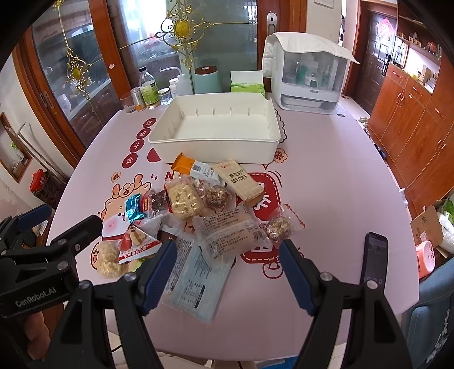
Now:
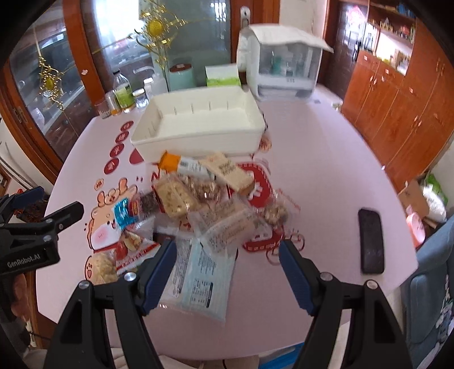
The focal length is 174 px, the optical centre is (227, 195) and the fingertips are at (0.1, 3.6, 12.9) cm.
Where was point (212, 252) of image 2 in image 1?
[209, 257]
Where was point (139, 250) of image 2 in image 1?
[142, 245]
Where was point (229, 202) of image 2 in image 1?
[233, 211]
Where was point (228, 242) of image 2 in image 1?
[225, 249]
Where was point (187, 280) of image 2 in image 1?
[181, 279]
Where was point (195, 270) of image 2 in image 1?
[190, 271]
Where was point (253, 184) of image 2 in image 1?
[262, 195]
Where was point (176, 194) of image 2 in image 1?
[185, 197]
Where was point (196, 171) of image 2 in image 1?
[208, 175]
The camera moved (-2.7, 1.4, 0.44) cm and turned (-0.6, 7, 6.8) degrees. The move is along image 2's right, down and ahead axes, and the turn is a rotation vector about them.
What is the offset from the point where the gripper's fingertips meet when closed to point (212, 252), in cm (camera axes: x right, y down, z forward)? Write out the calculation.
Same point in image 1: (209, 257)
Lens distortion: small
Corrected for the turn = (209, 257) rotated by (0.6, -7, -6.8) degrees = (195, 259)
Parallax in x = 195 - 212 = -17 px
Pixels from centre = 195 - 227 = -32 px
Depth = (focal length × move right - pixels from centre × move ahead) / parallax = (174 × (-2.7) - (-32) × 0.44) / (-17) = (-469.8 - (-14.08)) / (-17) = -455.72 / (-17) = 26.8 cm
Right of the camera ≈ -2.4 cm
Down from the camera ≈ 9.2 cm
Offset = (right, down, depth) - fingertips = (-2.4, 9.2, 26.8) - (0.1, 3.6, 12.9) = (-2.5, 5.6, 13.9) cm
If I closed now, would that point be between the fingertips? no
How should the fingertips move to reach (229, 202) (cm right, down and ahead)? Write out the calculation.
Same point in image 1: (233, 211)
Lens distortion: small
Corrected for the turn = (233, 211) rotated by (0.6, -7, -6.8) degrees = (214, 210)
Parallax in x = 214 - 229 = -15 px
Pixels from centre = 214 - 227 = -13 px
Depth = (focal length × move right - pixels from centre × move ahead) / parallax = (174 × (-2.7) - (-13) × 0.44) / (-15) = (-469.8 - (-5.72)) / (-15) = -464.08 / (-15) = 30.9 cm
Right of the camera = (x - centre x) × depth / focal length = (229 - 227) × 30.9 / 174 = 0.4 cm
Down from the camera = (y - centre y) × depth / focal length = (202 - 195) × 30.9 / 174 = 1.2 cm
Offset = (right, down, depth) - fingertips = (0.4, 1.2, 30.9) - (0.1, 3.6, 12.9) = (0.3, -2.4, 18.0) cm
If I closed now, would that point be between the fingertips? no
